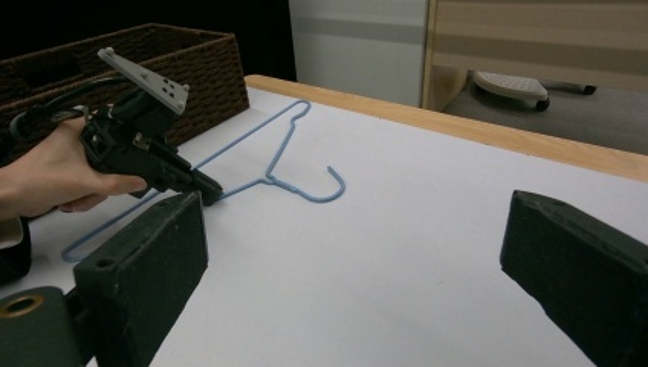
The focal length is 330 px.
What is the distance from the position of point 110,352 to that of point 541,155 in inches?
18.50

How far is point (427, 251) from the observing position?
0.292 m

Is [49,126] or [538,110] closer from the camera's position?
[49,126]

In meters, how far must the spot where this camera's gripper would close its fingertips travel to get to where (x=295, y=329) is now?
0.171

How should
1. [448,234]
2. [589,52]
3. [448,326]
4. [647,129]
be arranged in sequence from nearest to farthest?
[448,326]
[448,234]
[589,52]
[647,129]

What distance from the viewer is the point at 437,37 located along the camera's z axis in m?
1.384

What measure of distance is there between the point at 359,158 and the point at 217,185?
6.83 inches

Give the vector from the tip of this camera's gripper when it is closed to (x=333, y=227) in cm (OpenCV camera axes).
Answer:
(0.1, 3.7, 21.5)

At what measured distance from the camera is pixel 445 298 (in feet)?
0.834

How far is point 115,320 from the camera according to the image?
2.37 inches

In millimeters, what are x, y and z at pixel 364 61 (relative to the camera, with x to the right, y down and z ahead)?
(196, -580, 1587)

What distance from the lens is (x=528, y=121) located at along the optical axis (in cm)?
158.6

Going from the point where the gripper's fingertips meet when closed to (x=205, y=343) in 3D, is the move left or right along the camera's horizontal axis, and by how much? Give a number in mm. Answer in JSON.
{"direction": "left", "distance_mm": 96}

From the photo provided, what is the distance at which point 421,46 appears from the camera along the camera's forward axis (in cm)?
141.3

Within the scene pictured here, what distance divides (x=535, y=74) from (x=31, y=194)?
57.88 inches

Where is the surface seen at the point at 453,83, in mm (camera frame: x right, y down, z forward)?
(686, -528, 1753)

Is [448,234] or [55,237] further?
[55,237]

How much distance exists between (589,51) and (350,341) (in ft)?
4.392

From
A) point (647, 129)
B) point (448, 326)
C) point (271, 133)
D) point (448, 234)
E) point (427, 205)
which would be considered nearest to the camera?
point (448, 326)

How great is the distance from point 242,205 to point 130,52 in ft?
1.512

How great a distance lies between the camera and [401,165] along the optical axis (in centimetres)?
39.5

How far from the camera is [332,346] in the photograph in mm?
234

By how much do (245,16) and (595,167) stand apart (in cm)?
120.8

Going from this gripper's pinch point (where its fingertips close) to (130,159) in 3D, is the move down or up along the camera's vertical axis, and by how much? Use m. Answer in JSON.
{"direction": "up", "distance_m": 0.027}

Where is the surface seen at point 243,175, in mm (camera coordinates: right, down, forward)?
(-99, -10, 412)

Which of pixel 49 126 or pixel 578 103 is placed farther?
pixel 578 103

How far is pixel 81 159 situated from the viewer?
0.289 meters
